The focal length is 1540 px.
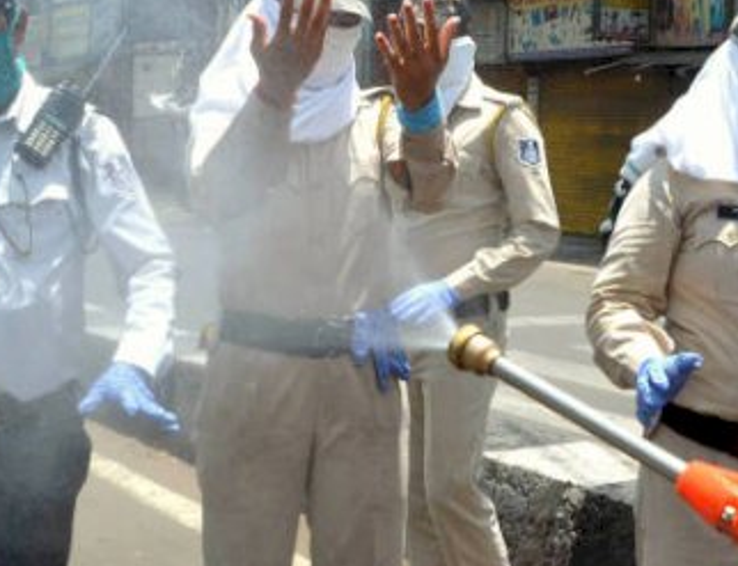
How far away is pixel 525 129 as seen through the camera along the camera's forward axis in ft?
14.1

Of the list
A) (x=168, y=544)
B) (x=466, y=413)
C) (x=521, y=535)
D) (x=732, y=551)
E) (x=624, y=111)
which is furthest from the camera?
(x=624, y=111)

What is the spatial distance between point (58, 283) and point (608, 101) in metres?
21.1

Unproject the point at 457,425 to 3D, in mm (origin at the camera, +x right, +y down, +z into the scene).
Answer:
(240, 386, 4186)

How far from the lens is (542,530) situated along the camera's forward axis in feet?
16.0

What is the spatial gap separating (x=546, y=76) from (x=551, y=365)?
14342 mm

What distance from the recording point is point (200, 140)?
321 cm

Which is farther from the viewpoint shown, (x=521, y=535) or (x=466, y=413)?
(x=521, y=535)

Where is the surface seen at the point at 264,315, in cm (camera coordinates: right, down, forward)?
(-22, 7, 326)

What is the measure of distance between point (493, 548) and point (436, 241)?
86cm

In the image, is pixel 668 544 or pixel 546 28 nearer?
pixel 668 544

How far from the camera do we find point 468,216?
4314 millimetres

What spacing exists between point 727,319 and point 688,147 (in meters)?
0.36

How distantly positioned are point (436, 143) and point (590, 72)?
816 inches

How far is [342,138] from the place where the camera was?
3294mm

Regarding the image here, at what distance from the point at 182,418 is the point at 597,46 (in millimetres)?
16364

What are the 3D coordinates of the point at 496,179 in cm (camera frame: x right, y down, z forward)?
(36, -29, 432)

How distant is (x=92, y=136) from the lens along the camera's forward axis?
3.20 m

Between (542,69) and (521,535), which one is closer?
(521,535)

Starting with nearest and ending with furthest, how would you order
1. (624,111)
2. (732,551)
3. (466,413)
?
(732,551) → (466,413) → (624,111)

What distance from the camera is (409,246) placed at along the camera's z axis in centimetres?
431

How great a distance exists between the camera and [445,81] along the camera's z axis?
425 centimetres

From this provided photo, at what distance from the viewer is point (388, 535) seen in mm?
3371
